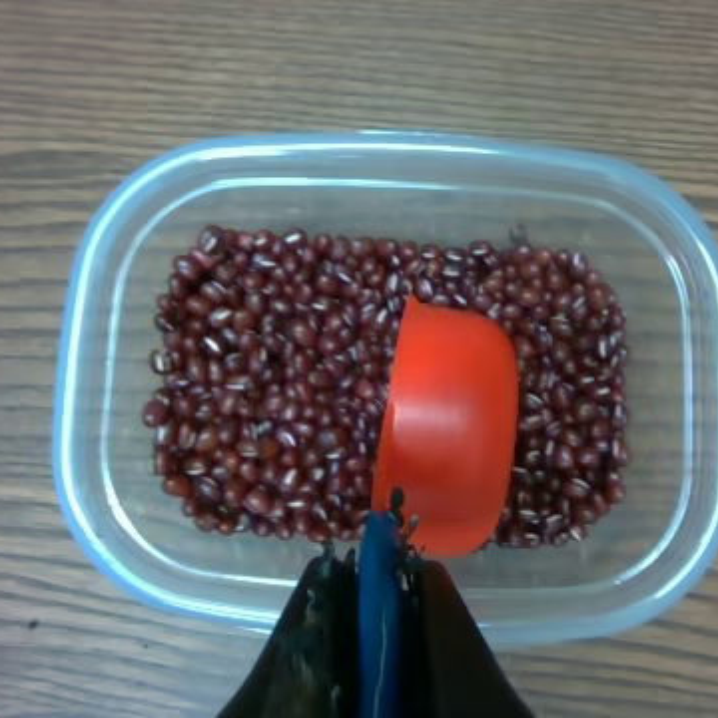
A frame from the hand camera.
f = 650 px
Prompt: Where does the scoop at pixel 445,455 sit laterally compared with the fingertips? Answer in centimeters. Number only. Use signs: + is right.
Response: +1.0

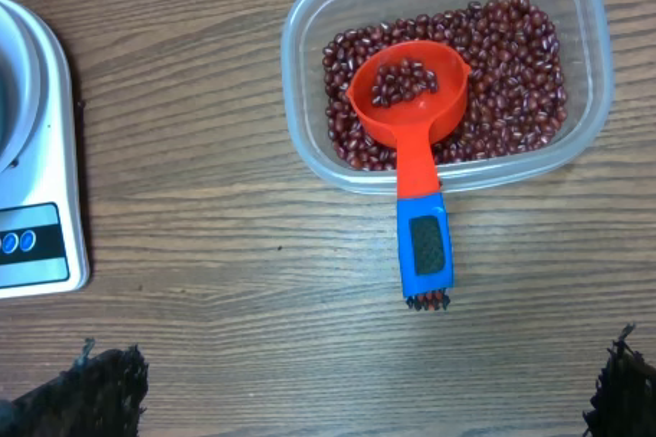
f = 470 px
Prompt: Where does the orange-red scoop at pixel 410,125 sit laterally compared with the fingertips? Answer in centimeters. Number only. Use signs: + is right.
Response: +1.6

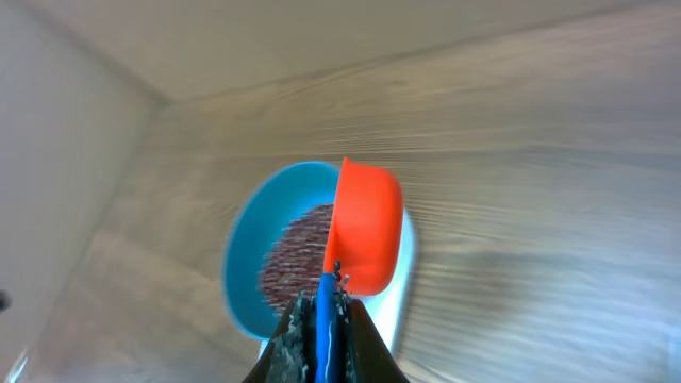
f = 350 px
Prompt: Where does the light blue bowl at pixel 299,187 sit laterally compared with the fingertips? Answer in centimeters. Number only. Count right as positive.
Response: -4.3

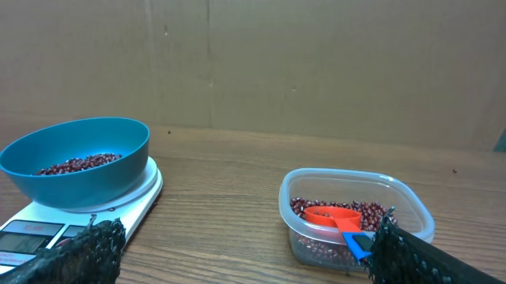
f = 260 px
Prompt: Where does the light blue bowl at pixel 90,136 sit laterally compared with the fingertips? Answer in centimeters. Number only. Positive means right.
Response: -25.8

